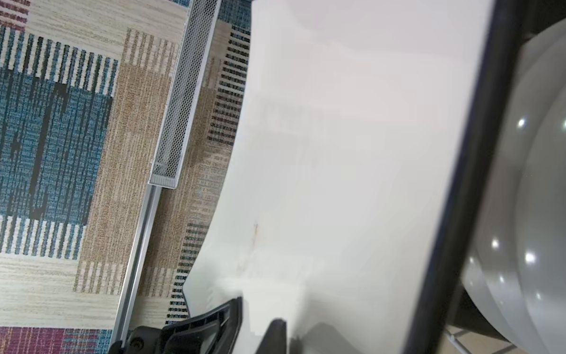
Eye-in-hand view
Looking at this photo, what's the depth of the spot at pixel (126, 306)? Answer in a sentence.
The camera is 75.3cm from the spot at pixel (126, 306).
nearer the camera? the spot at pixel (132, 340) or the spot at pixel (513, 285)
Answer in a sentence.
The spot at pixel (513, 285) is in front.
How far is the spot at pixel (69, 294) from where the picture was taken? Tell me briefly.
Depth: 73.7cm.
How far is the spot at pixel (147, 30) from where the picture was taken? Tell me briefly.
67.9cm.
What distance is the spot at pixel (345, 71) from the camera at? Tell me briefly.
Looks like 8.4cm.
